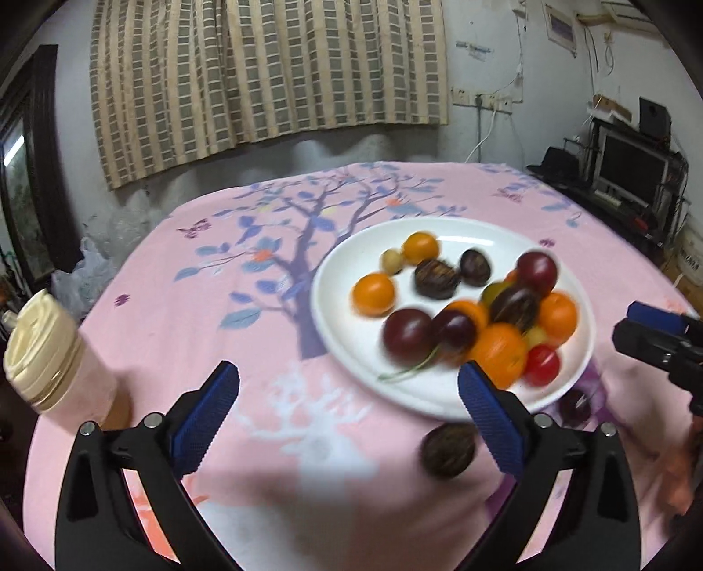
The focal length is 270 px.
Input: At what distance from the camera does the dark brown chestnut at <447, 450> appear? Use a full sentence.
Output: The range from the camera to the dark brown chestnut at <447, 450> is 12.7 centimetres.
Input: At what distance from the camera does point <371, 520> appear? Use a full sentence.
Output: The range from the camera to point <371, 520> is 11.1 centimetres.
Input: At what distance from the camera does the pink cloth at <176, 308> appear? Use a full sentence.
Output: The range from the camera to the pink cloth at <176, 308> is 26.3 centimetres.
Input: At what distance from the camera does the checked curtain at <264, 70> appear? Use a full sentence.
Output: The range from the camera to the checked curtain at <264, 70> is 63.2 centimetres.
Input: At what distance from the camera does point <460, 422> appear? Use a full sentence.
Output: The range from the camera to point <460, 422> is 14.2 centimetres.
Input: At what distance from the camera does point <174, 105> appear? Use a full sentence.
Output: The range from the camera to point <174, 105> is 61.6 centimetres.
